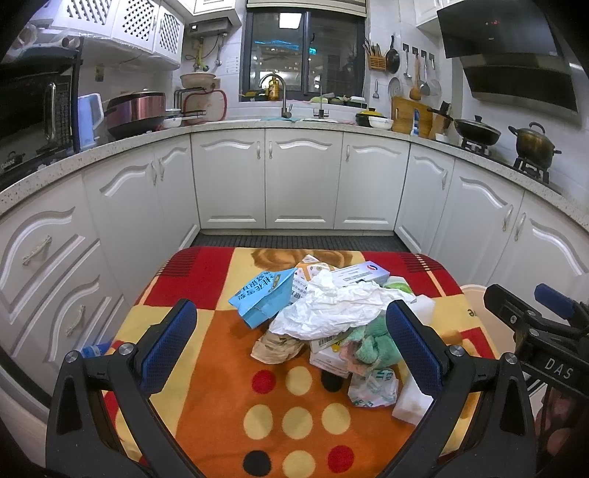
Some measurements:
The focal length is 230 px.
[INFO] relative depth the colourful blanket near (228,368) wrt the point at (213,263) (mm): -179
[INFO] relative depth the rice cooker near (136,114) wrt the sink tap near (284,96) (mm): -712
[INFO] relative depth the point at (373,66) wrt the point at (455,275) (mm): 465
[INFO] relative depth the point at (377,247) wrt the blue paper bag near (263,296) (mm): 1228
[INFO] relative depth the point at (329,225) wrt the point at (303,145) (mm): 275
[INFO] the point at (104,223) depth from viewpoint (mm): 514
